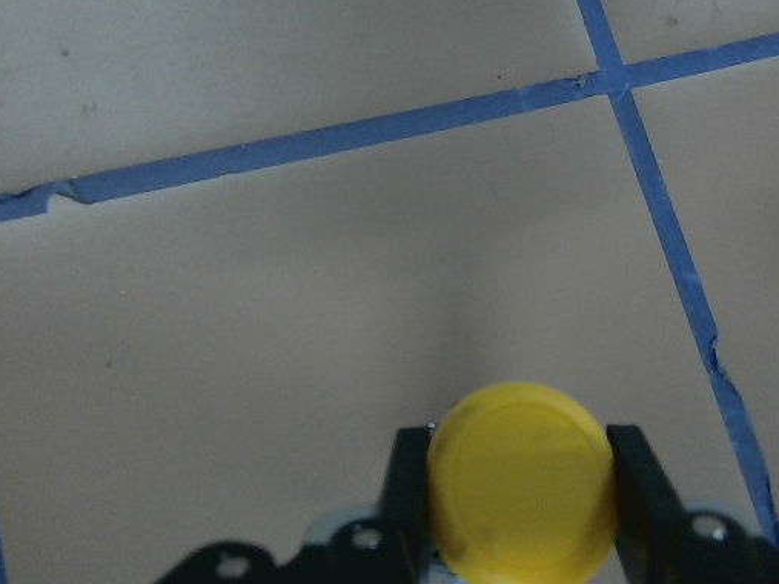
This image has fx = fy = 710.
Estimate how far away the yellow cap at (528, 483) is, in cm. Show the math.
Actual size: about 3.7 cm
Edge pixels: (429, 483), (613, 483)
Size in pixels = 613 - 429 = 184 px
Depth = focal length * actual size / size in pixels = 710 * 3.7 / 184 = 14.3 cm
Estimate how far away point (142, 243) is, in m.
0.233
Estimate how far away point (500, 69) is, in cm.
27.2
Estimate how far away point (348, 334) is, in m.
0.238
